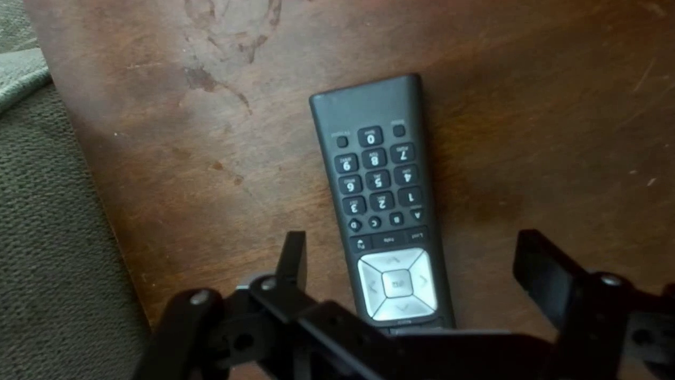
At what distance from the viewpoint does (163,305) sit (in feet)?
0.79

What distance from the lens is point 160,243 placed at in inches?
9.14

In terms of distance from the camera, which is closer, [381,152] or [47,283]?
[381,152]

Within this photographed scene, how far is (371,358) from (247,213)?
0.15m

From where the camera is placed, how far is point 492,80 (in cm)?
18.6

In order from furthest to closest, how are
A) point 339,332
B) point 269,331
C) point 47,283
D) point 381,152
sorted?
point 47,283
point 381,152
point 269,331
point 339,332

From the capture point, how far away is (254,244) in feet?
0.73

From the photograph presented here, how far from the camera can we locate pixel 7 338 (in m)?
0.18

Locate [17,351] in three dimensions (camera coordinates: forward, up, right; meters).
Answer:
(0.184, -0.076, -0.150)

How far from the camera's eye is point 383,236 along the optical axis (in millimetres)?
181

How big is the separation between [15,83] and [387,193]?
21.9 centimetres

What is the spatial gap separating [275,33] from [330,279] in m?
0.13

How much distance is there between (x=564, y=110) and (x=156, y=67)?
0.21 m

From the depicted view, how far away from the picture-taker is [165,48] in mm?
209

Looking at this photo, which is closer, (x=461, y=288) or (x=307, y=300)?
(x=307, y=300)

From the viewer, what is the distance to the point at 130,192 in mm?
229

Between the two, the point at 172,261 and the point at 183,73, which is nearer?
the point at 183,73

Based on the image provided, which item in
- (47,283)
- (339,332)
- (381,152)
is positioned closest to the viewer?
(339,332)

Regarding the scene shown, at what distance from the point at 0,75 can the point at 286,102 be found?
0.575 ft

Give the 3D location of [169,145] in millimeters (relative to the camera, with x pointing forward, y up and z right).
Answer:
(219, 25, -94)

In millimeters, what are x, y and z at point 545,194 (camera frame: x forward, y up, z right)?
(191, -2, 102)

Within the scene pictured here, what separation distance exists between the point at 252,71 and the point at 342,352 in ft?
0.53

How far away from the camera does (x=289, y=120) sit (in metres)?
0.20
